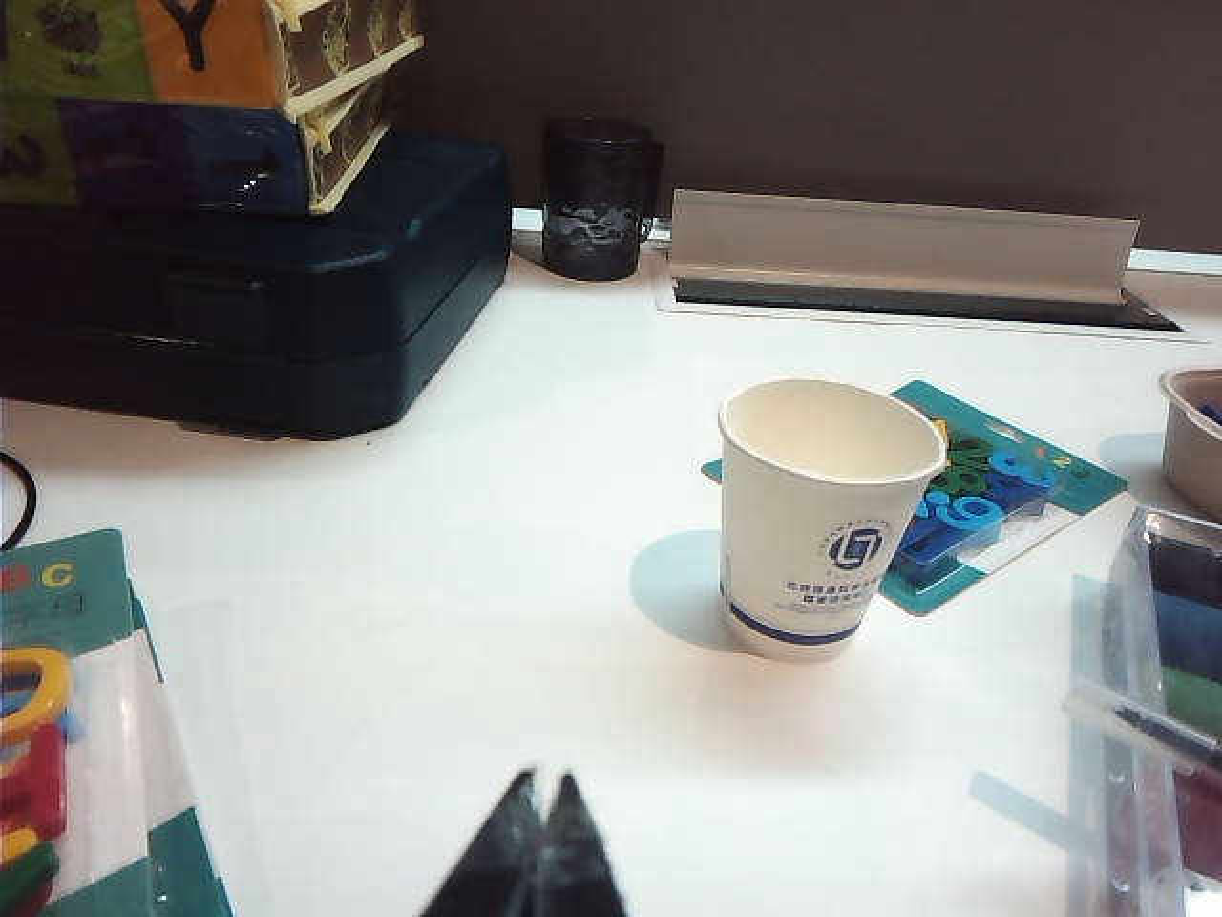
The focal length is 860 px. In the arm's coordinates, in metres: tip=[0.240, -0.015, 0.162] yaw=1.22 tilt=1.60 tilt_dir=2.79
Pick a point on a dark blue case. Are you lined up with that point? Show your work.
Dark blue case: at (249, 289)
Where the gripper would land if it went straight down: below the picture
Error right in the picture ≈ -0.157 m
Error up in the picture ≈ 0.302 m
Picture right, in the arm's axes = (cos(yaw), sin(yaw)) = (cos(1.22), sin(1.22)) = (0.344, 0.939)
Picture up, in the arm's axes = (-sin(yaw), cos(yaw)) = (-0.939, 0.344)
Move = error right · picture right + error up · picture up = -0.157 · (0.344, 0.939) + 0.302 · (-0.939, 0.344) = (-0.338, -0.044) m
Target = tip + move = (0.240, -0.015) + (-0.338, -0.044) = (-0.098, -0.059) m
Length of the move = √((-0.338)² + (-0.044)²) = 0.341 m
Lined up (within 0.02 m)? 0.341 ≥ 0.02, so no
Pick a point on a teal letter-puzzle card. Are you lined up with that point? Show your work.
Teal letter-puzzle card: at (993, 499)
Where the gripper would land if it went straight down: below the picture
Error right in the picture ≈ 0.179 m
Error up in the picture ≈ 0.284 m
Picture right, in the arm's axes = (cos(yaw), sin(yaw)) = (cos(1.22), sin(1.22)) = (0.344, 0.939)
Picture up, in the arm's axes = (-sin(yaw), cos(yaw)) = (-0.939, 0.344)
Move = error right · picture right + error up · picture up = 0.179 · (0.344, 0.939) + 0.284 · (-0.939, 0.344) = (-0.205, 0.266) m
Target = tip + move = (0.240, -0.015) + (-0.205, 0.266) = (0.035, 0.251) m
Length of the move = √((-0.205)² + 0.266²) = 0.336 m
Lined up (within 0.02 m)? 0.336 ≥ 0.02, so no
